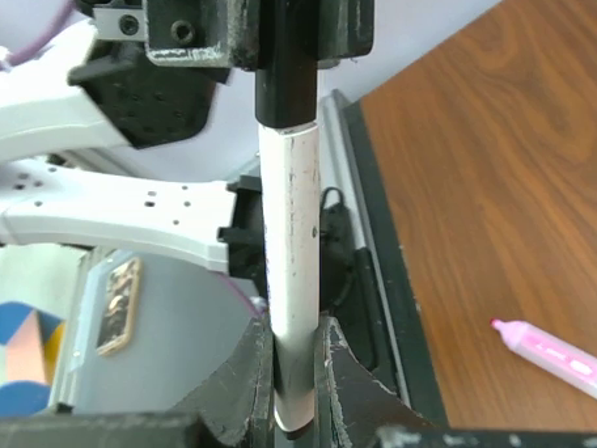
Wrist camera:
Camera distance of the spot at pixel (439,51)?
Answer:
60.6 cm
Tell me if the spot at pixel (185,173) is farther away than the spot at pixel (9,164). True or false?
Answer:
true
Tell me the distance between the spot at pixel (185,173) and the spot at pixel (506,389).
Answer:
55.3 cm
